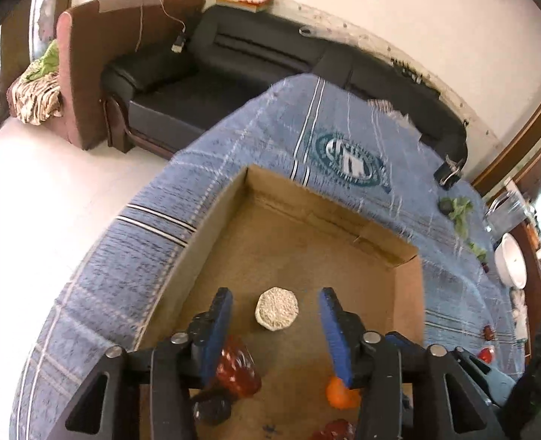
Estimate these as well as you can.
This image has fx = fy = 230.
Question: the dark red fruit at 240,371 further than 8.9 inches from cam
Write 1 for yes and 0 for no.
Answer: 0

Question: If I'm looking through this camera, how far away is the surface at 325,362, in inches?
Answer: ~6.0 inches

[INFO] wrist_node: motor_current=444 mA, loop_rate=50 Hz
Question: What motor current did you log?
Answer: The logged motor current is 444 mA.

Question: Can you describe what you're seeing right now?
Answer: I see my dark gripper fingers over an open brown box holding a few round, fruit-like items, set on a blue patterned cloth, with a room behind it.

Question: Find out if the point at 338,393 is farther than 10 inches from the camera
Write 1 for yes and 0 for no.
Answer: 0

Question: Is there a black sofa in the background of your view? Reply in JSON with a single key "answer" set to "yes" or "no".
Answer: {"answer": "yes"}

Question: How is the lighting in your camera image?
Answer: The scene is well lit, with the pale floor on the left looking very bright.

